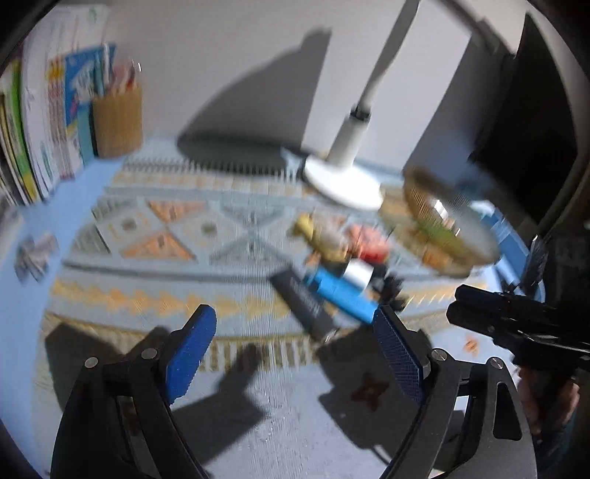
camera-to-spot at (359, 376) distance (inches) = 7
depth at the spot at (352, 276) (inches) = 9
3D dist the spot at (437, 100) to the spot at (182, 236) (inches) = 22
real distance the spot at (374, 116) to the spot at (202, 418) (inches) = 21
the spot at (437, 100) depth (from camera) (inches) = 14
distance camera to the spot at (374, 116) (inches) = 15
